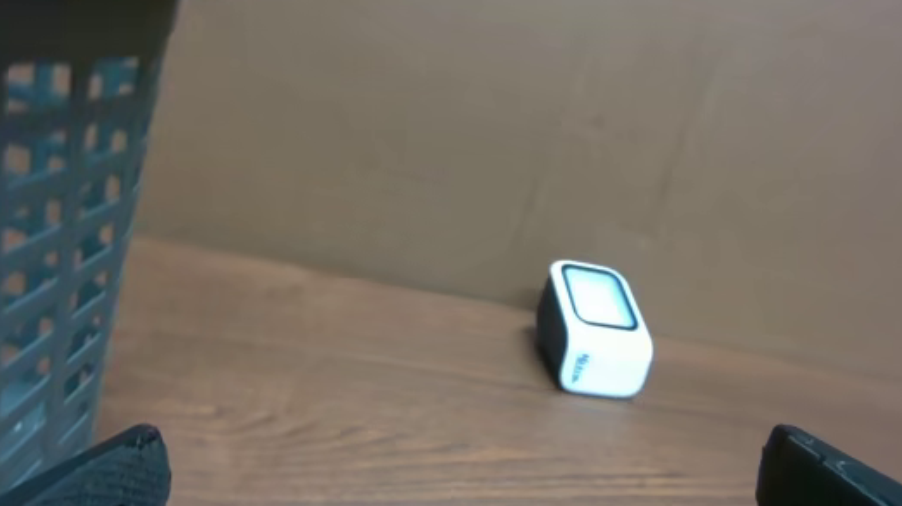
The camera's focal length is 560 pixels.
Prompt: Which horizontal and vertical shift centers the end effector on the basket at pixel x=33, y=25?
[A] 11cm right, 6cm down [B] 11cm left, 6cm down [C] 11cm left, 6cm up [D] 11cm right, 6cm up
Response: [C] 11cm left, 6cm up

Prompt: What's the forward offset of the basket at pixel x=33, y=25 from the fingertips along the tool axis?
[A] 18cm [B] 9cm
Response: [B] 9cm

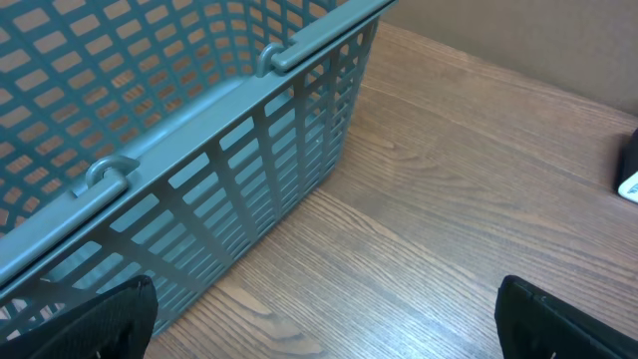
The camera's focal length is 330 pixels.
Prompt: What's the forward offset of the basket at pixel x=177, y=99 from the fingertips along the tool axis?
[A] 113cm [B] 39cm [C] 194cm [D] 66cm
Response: [B] 39cm

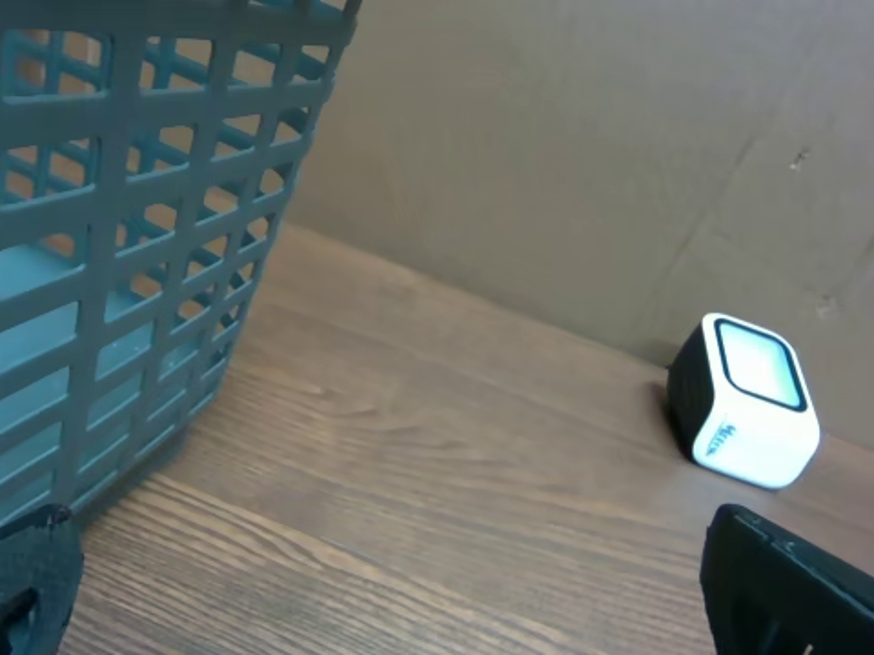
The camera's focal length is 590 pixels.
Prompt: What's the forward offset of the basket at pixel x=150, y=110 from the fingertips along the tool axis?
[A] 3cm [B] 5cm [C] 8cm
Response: [C] 8cm

